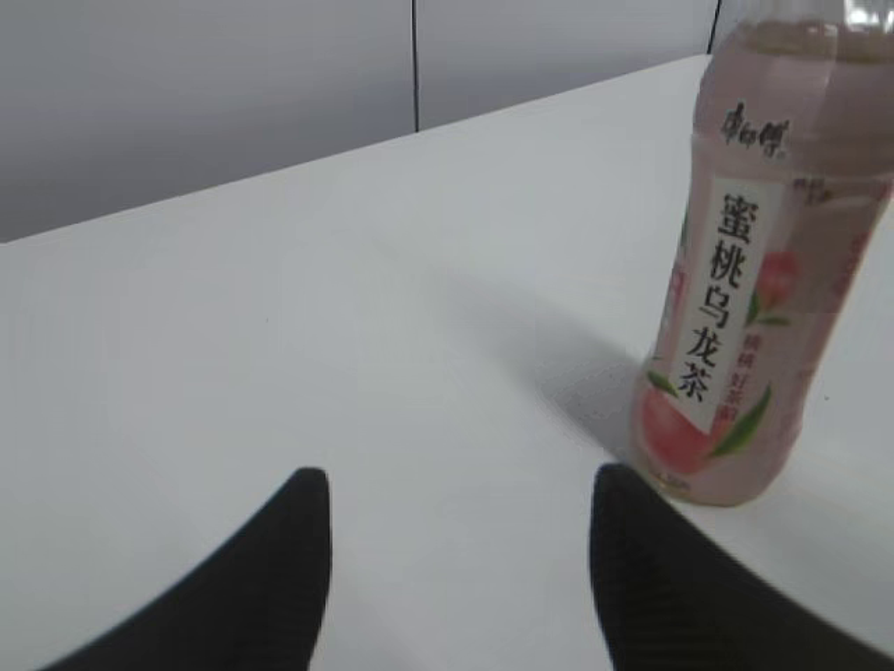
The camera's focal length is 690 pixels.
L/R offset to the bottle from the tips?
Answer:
9.6 cm to the right.
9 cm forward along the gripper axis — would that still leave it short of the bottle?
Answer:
Yes.
